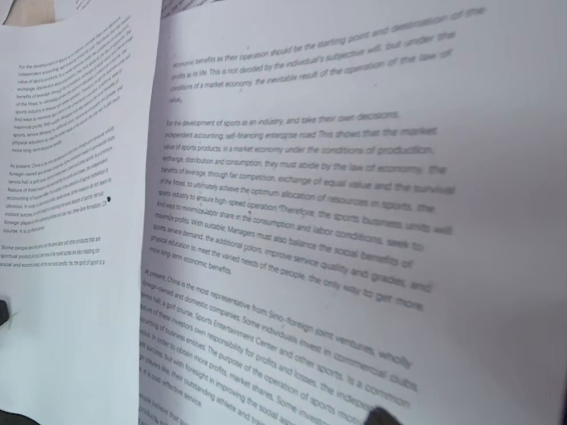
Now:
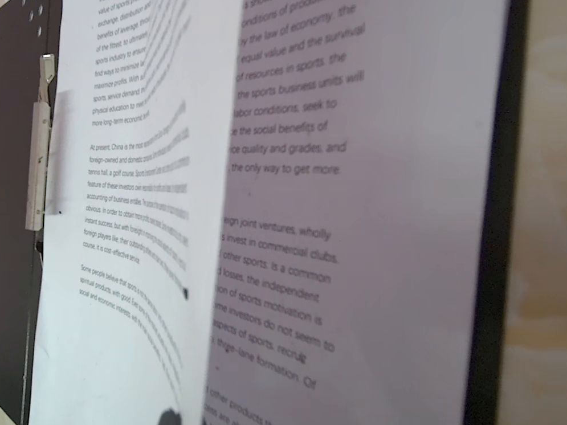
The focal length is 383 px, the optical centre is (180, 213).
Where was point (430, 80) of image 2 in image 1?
[516, 250]
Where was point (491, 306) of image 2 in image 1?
out of view
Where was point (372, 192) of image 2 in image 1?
[456, 336]
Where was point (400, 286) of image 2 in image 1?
out of view
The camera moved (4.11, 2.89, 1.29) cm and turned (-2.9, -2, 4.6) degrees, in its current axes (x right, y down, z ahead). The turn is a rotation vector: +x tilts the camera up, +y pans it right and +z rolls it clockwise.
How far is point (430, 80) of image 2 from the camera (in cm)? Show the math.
Same point in image 1: (516, 250)
Lens distortion: small, but non-square pixels can throw off triangulation
Depth ≈ 10.0 cm
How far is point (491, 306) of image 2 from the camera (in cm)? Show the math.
Same point in image 1: out of view, so can't triangulate
Depth ≈ 9.2 cm
